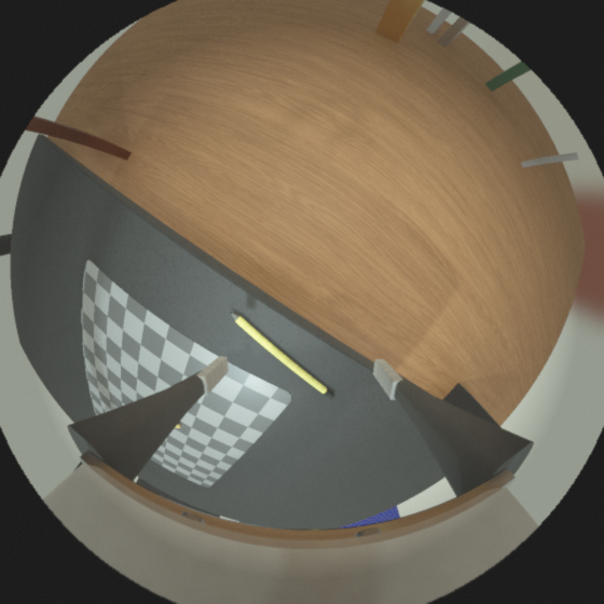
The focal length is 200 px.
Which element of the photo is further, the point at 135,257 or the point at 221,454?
the point at 221,454

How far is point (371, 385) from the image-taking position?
0.212 m

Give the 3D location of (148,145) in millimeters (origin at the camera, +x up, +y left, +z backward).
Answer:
(1098, 1075, -817)

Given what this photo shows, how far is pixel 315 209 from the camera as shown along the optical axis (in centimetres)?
101.2

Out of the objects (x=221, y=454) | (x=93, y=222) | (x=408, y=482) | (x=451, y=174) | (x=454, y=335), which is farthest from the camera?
(x=454, y=335)

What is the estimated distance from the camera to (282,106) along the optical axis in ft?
2.663

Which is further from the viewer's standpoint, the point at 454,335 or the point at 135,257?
the point at 454,335

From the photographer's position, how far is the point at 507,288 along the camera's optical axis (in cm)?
115.3

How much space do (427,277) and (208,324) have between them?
1.311m

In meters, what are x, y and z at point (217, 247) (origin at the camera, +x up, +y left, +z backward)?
(0.309, 0.481, -1.056)

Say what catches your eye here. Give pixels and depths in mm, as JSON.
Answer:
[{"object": "pen", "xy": [280, 355], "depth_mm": 190}]

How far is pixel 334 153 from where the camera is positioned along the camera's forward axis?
0.917 metres

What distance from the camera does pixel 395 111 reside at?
2.643 feet

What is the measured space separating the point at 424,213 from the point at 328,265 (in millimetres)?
708

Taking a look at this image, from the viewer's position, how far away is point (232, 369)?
0.201m

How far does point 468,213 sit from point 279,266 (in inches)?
54.10

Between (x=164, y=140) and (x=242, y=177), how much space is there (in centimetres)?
71.5

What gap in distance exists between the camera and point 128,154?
80.1cm
